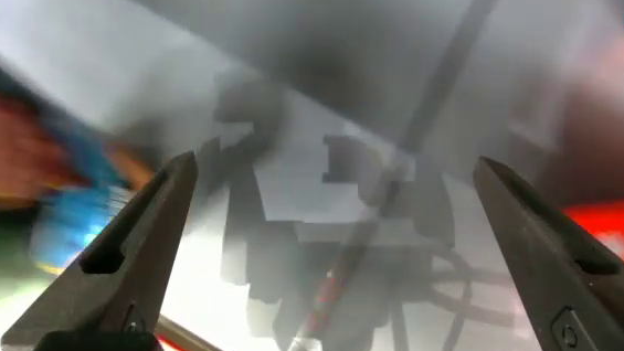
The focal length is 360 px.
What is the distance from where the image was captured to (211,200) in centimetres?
18.4

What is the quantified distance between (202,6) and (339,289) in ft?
0.56

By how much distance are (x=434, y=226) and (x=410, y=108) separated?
0.207ft

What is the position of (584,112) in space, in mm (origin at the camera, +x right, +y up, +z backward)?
(147, 34, -193)

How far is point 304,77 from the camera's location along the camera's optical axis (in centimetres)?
19.2

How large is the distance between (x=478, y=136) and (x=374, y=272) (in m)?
0.09

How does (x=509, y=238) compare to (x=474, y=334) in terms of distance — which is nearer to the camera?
(x=509, y=238)

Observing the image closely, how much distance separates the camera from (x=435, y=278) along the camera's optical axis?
184 millimetres

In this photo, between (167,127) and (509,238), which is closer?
(509,238)

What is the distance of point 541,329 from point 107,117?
0.676ft

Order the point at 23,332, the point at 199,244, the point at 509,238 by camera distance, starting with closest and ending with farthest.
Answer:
1. the point at 23,332
2. the point at 509,238
3. the point at 199,244

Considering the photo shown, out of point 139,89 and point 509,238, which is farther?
point 139,89

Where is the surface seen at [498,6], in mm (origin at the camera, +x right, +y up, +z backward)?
(105, 96, -202)

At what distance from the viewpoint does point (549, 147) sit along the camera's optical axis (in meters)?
0.19

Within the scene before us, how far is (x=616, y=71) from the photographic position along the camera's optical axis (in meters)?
0.20

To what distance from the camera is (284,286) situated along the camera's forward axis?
18.1cm

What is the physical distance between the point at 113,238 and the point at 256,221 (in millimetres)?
103

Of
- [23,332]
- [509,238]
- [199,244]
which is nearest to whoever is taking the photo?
[23,332]

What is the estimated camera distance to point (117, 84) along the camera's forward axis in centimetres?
19.2

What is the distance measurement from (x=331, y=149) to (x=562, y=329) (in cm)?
12.8

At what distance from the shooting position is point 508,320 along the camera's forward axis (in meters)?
0.18

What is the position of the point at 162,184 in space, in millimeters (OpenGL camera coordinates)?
(-42, -3, -101)

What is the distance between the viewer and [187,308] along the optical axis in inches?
6.84
